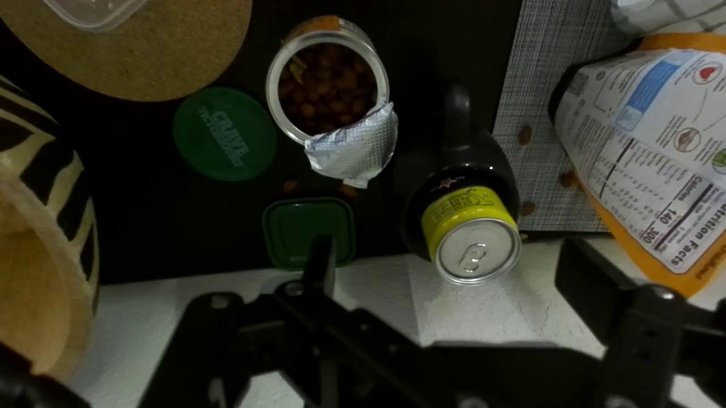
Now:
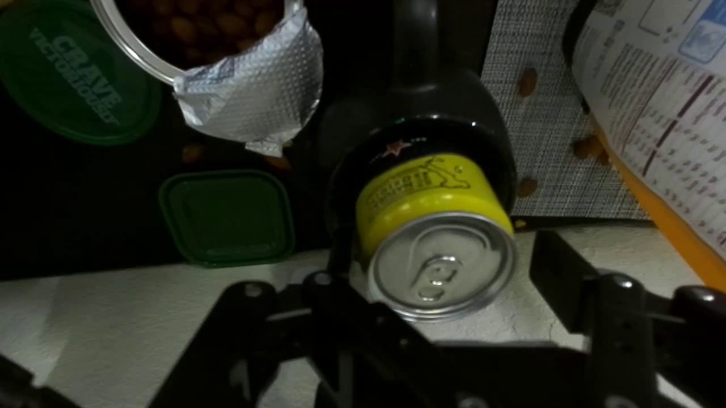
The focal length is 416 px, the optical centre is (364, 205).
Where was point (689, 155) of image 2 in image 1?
[623, 185]
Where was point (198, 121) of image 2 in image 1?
[319, 167]
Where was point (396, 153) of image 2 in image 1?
[447, 186]
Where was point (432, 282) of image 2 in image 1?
[472, 259]
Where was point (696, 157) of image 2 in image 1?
[626, 186]
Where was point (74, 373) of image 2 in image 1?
hidden
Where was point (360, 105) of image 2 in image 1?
[422, 157]
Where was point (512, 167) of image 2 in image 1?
[516, 194]
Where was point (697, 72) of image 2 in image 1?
[626, 136]
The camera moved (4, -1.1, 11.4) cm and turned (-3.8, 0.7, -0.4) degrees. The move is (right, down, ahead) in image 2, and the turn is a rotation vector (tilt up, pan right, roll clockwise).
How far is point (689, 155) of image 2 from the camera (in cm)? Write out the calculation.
In image 1: (623, 185)
Lens distortion: small
Without the rotation = (623, 185) rotated by (3.8, -0.7, 0.4) degrees = (618, 159)
Parallax in x = 618 − 689 = -71 px
Pixels from centre = 618 − 364 = 254 px
Depth = (focal length × move right − pixels from centre × move ahead) ÷ parallax = (416 × 4 − 254 × 11.4) ÷ (-71) = (1664 − 2895.6) ÷ (-71) = -1231.6 ÷ (-71) = 17.3 cm
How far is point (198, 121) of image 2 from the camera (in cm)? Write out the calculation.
In image 1: (319, 167)
Lens distortion: small
Without the rotation = (319, 167) rotated by (3.8, -0.7, 0.4) degrees = (314, 139)
Parallax in x = 314 − 198 = 116 px
Pixels from centre = 314 − 364 = -50 px
Depth = (focal length × move right − pixels from centre × move ahead) ÷ parallax = (416 × 4 − (-50) × 11.4) ÷ 116 = (1664 − (-570)) ÷ 116 = 2234 ÷ 116 = 19.3 cm
